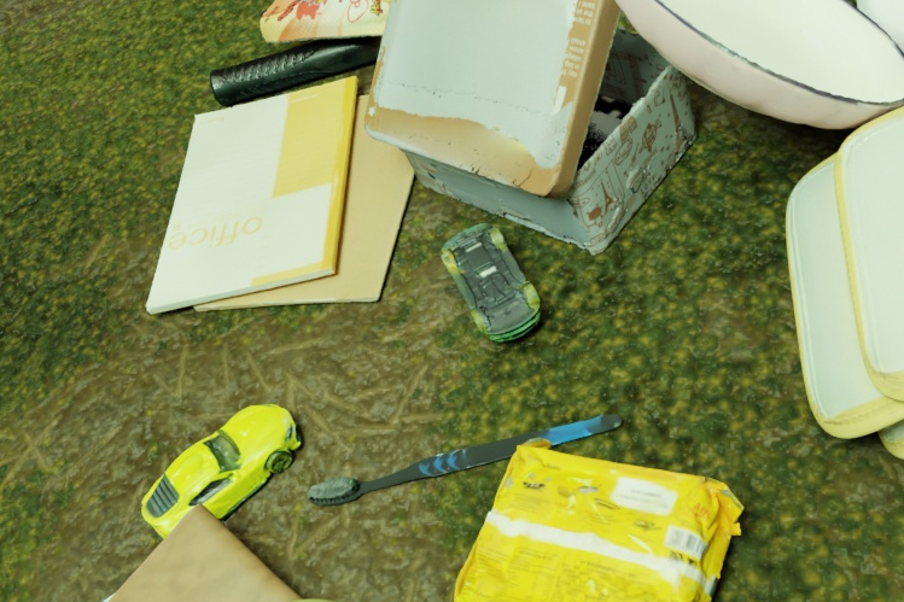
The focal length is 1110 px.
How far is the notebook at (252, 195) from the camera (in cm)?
83.2
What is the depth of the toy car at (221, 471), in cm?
67.1
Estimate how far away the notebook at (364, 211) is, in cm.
82.2
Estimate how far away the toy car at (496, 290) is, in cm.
69.5
